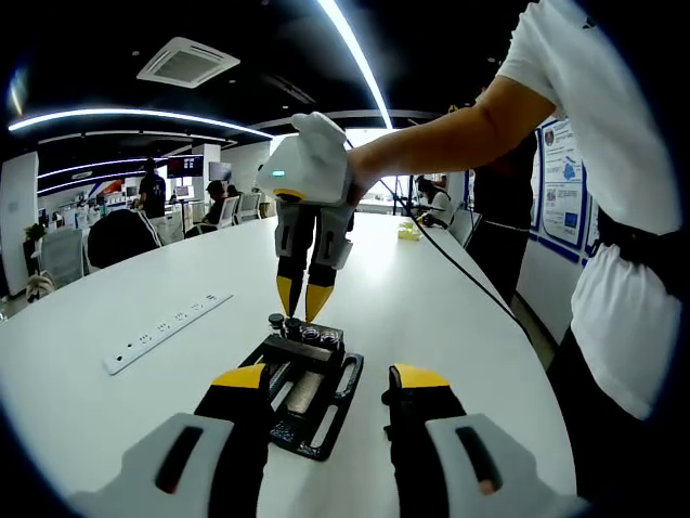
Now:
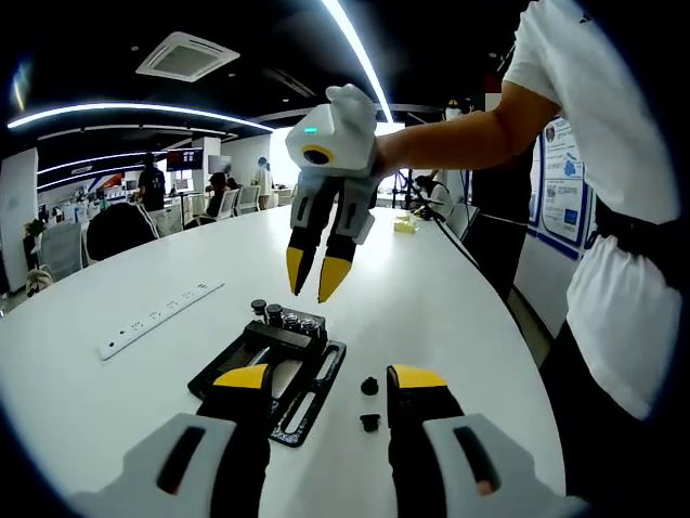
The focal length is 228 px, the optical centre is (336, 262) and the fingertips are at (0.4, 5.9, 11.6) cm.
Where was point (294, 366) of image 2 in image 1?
[315, 380]
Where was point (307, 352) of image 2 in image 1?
[327, 365]
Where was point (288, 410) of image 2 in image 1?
[312, 424]
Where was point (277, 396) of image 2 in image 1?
[299, 410]
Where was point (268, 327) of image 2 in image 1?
[286, 342]
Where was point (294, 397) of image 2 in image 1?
[317, 411]
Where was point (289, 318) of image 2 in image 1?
[308, 331]
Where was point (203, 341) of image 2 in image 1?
[216, 355]
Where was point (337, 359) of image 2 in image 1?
[356, 371]
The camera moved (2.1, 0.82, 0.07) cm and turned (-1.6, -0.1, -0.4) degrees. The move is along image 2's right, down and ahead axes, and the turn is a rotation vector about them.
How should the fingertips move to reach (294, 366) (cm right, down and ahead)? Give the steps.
Match in image 1: (315, 380)
Lens distortion: too large to triangulate
Depth by eye ≈ 21.2 cm
Right of the camera ≈ -4.3 cm
Down from the camera ≈ 10.6 cm
From the fingertips = (right, down, depth) − fingertips = (-4.3, 10.6, 21.2) − (0.4, 5.9, 11.6) = (-4.7, 4.7, 9.6) cm
Is that point where the fingertips would close? no
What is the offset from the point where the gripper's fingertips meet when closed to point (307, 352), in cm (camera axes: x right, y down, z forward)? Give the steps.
Match in image 1: (327, 365)
Lens distortion: too large to triangulate
Depth by eye ≈ 22.1 cm
Right of the camera ≈ -3.0 cm
Down from the camera ≈ 9.3 cm
From the fingertips = (right, down, depth) − fingertips = (-3.0, 9.3, 22.1) − (0.4, 5.9, 11.6) = (-3.4, 3.4, 10.5) cm
Is that point where the fingertips would close? no
